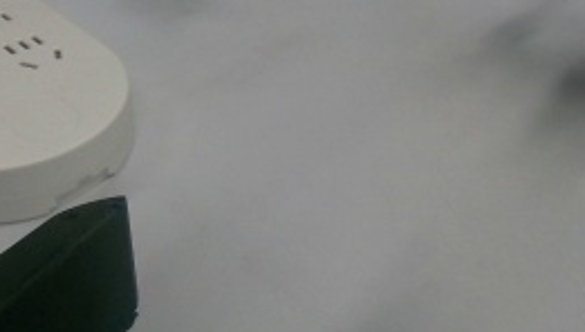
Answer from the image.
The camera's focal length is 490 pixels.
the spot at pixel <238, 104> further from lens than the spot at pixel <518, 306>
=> Yes
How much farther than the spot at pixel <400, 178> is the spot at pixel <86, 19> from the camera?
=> Something like 0.054 m.
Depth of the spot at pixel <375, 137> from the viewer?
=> It's about 0.267 m away.
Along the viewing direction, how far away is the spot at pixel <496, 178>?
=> Depth: 0.261 m.
